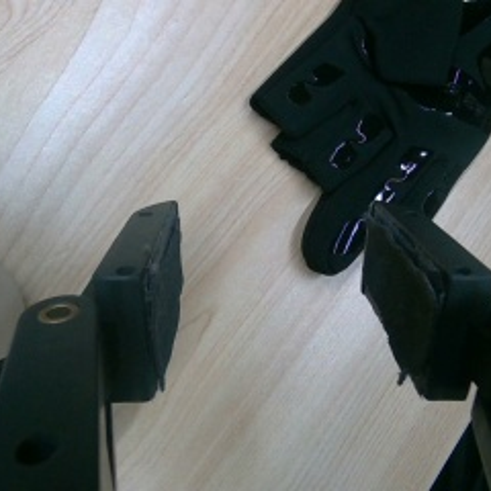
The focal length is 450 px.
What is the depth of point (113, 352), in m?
0.081
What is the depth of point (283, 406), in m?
0.190
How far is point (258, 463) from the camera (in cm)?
18.5
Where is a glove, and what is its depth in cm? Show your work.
Location: (385, 99)
Edge pixels: (324, 25), (468, 162)
Span in pixels = sqrt((468 - 324)^2 + (162 - 25)^2) = 199 px
Physical span ≈ 9.3 cm
Distance = focal length * physical span / span in pixels = 450 * 9.3 / 199 = 21.0 cm
